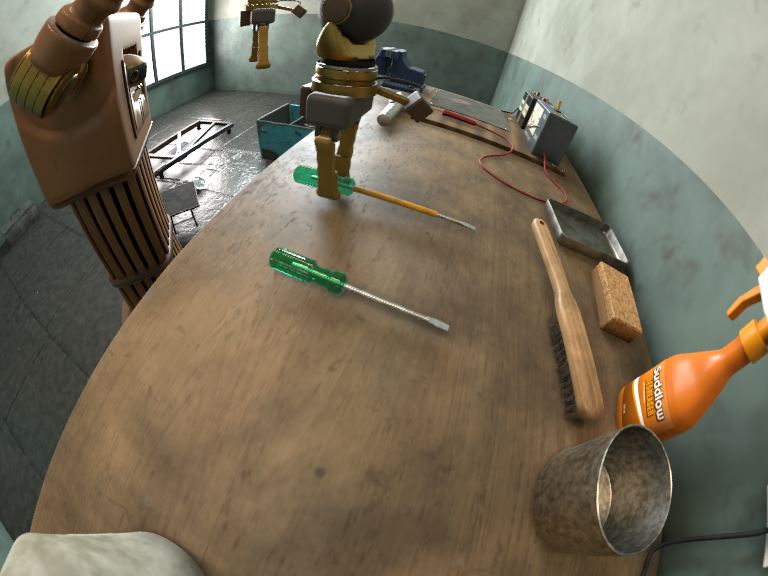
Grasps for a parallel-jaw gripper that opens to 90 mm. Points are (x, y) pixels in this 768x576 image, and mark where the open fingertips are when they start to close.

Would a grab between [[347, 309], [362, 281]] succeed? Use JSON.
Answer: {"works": true}

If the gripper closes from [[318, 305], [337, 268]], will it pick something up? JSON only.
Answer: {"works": true}

